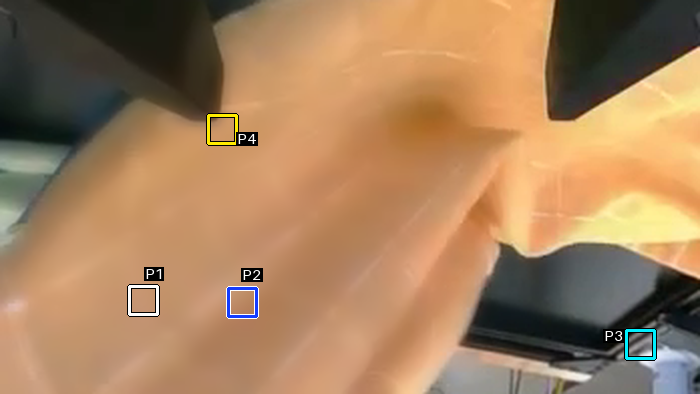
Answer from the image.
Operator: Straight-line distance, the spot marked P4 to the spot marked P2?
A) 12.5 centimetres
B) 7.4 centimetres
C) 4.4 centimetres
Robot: C) 4.4 centimetres
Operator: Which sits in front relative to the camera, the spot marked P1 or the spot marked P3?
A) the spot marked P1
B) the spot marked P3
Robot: A) the spot marked P1
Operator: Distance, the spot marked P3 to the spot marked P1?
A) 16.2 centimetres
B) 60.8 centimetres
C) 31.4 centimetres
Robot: B) 60.8 centimetres
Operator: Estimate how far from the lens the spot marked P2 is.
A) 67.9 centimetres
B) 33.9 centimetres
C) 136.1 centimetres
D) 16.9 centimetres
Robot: D) 16.9 centimetres
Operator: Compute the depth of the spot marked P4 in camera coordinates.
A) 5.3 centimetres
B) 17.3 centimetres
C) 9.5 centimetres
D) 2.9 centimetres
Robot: B) 17.3 centimetres
